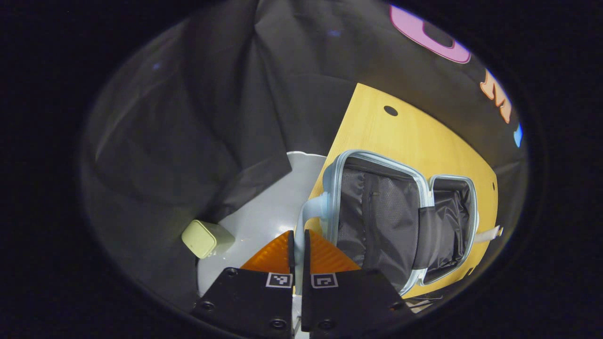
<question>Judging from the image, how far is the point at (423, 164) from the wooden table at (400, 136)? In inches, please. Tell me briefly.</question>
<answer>Just about 4.6 inches.</answer>
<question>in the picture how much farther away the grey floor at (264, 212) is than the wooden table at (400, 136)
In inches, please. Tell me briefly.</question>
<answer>It's 19.4 inches deeper.</answer>
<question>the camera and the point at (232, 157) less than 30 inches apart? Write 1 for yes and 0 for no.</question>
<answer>1</answer>
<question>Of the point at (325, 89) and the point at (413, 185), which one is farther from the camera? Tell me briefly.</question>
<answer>The point at (325, 89), by depth.</answer>
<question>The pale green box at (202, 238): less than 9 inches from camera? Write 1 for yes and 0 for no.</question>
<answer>0</answer>
